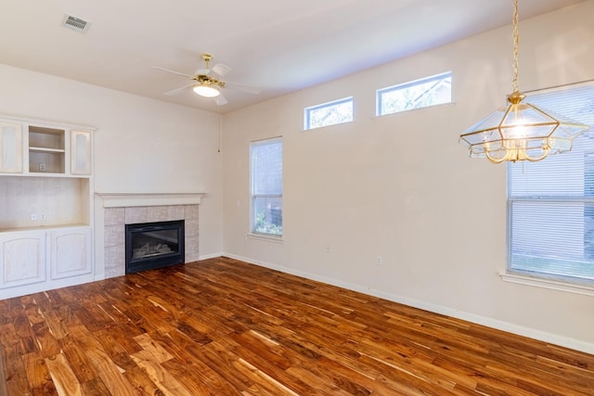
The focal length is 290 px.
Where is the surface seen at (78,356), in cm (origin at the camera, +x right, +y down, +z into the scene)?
(-187, 136, 248)

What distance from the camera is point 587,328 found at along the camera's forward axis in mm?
2576

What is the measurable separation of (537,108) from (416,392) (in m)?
1.97

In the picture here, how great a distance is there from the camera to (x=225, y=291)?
4.10 meters

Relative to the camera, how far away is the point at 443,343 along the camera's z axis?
2717 millimetres

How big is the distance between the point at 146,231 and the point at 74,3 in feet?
11.9

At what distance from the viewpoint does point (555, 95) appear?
2.75m

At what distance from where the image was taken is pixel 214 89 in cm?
341

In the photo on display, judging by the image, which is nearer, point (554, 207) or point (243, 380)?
point (243, 380)

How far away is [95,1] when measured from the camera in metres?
2.57

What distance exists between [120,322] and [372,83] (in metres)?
4.20

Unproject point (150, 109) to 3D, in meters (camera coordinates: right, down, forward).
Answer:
(-2.65, -1.60, 5.27)

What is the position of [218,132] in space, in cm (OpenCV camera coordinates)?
(-169, -142, 626)

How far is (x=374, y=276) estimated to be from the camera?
13.0 feet

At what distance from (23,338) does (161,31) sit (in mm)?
3340

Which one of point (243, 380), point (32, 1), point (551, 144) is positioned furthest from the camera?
point (32, 1)

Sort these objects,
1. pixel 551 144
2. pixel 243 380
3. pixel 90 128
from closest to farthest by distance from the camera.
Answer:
1. pixel 551 144
2. pixel 243 380
3. pixel 90 128

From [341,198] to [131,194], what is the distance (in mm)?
3547

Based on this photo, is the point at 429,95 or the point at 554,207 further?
the point at 429,95

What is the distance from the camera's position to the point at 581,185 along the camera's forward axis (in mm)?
2635

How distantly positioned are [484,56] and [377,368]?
10.7 feet

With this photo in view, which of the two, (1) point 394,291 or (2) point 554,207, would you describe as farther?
(1) point 394,291

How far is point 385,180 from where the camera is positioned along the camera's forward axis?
12.5 feet
